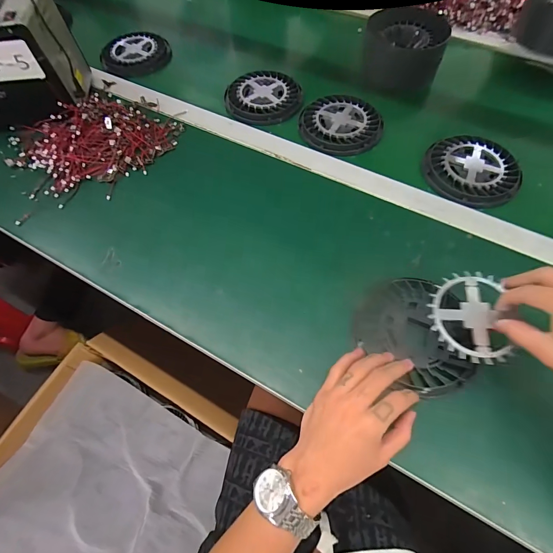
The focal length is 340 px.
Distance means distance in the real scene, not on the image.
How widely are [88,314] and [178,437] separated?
704mm

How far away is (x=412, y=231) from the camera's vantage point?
0.443 metres

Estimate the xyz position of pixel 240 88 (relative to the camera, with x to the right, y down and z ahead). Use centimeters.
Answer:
(-6.5, -33.5, 60.5)

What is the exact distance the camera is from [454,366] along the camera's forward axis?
13.88 inches

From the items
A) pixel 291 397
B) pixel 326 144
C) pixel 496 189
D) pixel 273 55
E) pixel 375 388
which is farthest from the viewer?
pixel 273 55

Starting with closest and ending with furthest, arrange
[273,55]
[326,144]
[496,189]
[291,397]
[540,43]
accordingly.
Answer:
[291,397]
[496,189]
[326,144]
[540,43]
[273,55]

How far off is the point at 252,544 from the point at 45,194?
0.525m

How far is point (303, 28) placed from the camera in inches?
50.00

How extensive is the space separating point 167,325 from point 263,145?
0.319 meters

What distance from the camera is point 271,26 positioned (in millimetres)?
1306

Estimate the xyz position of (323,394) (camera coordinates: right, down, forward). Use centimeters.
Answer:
(4.5, 11.4, 32.6)

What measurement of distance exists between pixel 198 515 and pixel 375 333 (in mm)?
543

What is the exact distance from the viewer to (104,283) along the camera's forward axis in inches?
16.45

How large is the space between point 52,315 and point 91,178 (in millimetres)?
776

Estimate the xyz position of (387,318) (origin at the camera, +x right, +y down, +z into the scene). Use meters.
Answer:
(0.124, 0.047, 0.378)

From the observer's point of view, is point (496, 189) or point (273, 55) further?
point (273, 55)

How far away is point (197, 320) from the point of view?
0.396 m

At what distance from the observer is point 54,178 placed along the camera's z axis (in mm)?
510

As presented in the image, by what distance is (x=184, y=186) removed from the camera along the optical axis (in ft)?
1.654

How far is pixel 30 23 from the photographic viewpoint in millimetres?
484

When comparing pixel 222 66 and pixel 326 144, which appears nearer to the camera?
pixel 326 144

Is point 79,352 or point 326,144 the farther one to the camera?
point 79,352

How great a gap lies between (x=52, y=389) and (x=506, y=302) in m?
0.805
